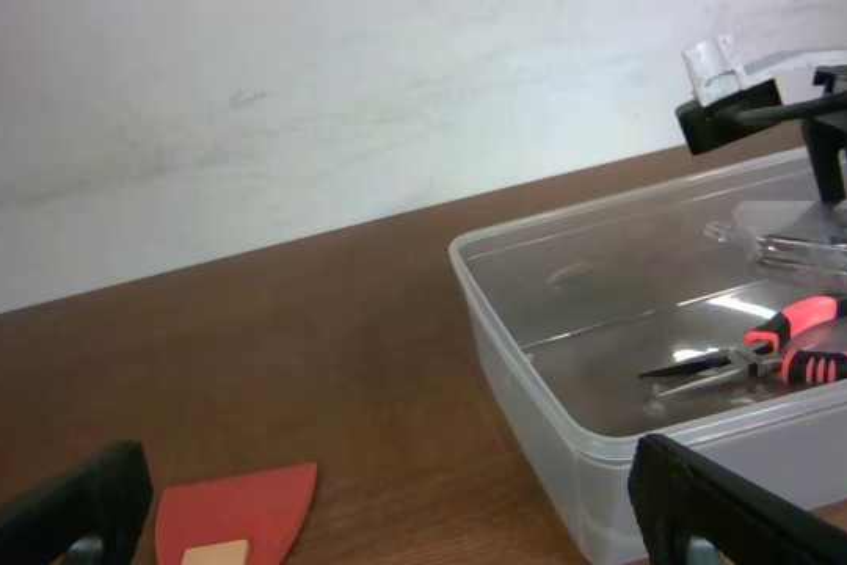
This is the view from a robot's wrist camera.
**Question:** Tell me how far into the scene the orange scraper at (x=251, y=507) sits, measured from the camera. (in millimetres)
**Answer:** 291

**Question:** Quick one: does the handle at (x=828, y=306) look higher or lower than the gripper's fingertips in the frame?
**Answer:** higher

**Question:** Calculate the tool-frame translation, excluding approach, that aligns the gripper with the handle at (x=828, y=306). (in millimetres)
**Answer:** 283 to the right, then 85 down

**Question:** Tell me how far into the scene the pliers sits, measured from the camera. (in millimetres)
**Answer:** 311

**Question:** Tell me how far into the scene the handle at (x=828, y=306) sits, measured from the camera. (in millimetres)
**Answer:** 328

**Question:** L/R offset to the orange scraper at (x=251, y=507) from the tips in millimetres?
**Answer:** 81 to the left

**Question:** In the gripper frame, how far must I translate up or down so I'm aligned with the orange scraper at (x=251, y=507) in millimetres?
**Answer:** 171 down

